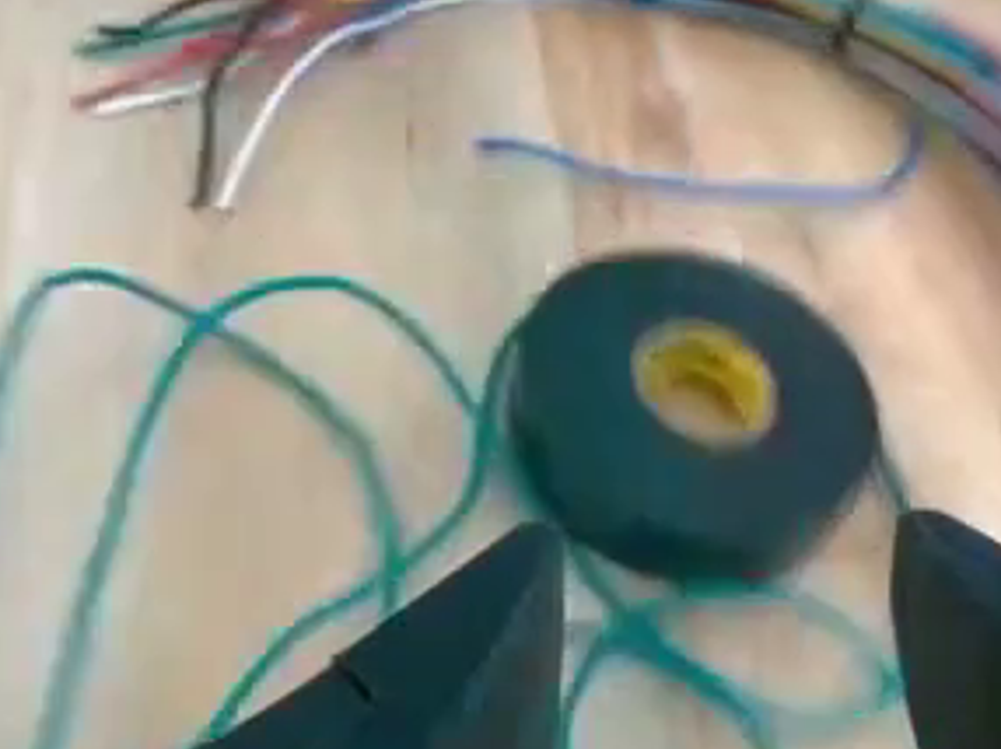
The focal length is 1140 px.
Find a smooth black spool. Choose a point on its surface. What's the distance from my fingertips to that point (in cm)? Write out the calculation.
Where the fingertips would meet: pixel (744, 569), depth ≈ 11.0 cm
Smooth black spool: pixel (694, 512), depth ≈ 22.1 cm
Ahead = object depth - fingertip depth = 22.1 - 11.0 = 11.1 cm
Right of the fingertips ≈ 0.1 cm
Down from the fingertips ≈ 0.8 cm
Total distance = √(ahead² + right² + down²) = √(11.1² + 0.1² + 0.8²) = 11.1 cm
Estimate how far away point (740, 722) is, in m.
0.215
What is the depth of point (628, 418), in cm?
23.2
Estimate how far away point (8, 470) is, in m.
0.216
